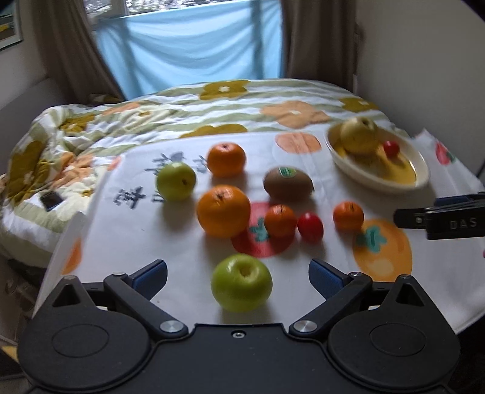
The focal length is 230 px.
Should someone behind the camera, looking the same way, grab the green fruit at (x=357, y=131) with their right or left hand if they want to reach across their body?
left
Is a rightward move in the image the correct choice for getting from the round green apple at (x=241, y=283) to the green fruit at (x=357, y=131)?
yes
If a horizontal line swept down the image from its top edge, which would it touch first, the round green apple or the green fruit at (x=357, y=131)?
the green fruit
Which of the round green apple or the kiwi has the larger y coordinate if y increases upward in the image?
the kiwi
